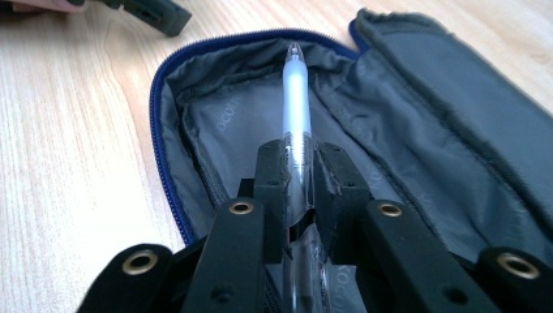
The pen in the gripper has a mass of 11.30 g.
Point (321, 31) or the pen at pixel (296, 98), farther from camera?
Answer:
Point (321, 31)
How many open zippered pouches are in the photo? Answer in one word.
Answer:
One
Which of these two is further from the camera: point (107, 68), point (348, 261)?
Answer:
Point (107, 68)
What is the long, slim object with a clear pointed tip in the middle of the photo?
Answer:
A pen
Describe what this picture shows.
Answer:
A black gripper holds a clear and white pen over an open, dark blue-grey zippered pouch on a light wooden surface.
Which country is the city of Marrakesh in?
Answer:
Marrakesh is in Morocco.
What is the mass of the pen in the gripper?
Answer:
11.30 g
